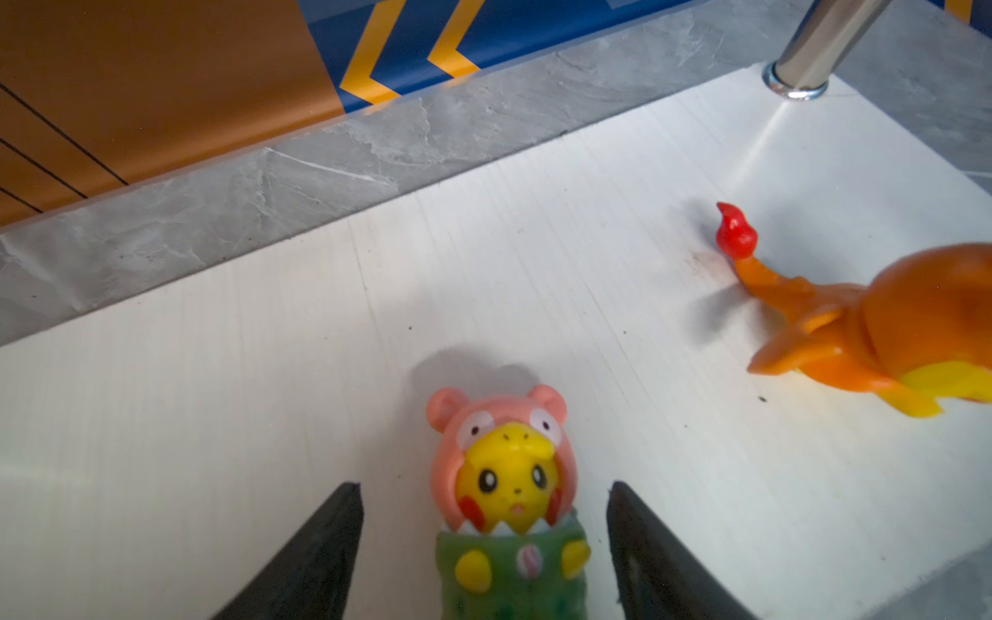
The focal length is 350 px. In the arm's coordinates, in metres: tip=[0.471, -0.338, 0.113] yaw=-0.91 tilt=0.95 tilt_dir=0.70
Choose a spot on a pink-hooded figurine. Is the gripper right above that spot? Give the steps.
Pink-hooded figurine: at (505, 471)
Spot straight below the gripper: (480, 504)
Offset right in the image: about 0.006 m
Offset up in the image: about 0.006 m
Image right, in the arm's axes = (cos(yaw), sin(yaw)) = (cos(-0.91), sin(-0.91)) = (0.614, -0.790)
Image up, in the arm's axes = (-sin(yaw), cos(yaw)) = (0.790, 0.614)
Move = offset right * image right + offset up * image up = 0.006 * (0.614, -0.790) + 0.006 * (0.790, 0.614) = (0.008, -0.001) m
New position = tip + move = (0.471, -0.338) + (0.008, -0.001) = (0.479, -0.339) m
Distance to move = sqrt(0.008^2 + (-0.001)^2) = 0.008 m
Lined up (within 0.02 m)? 0.008 < 0.02, so yes
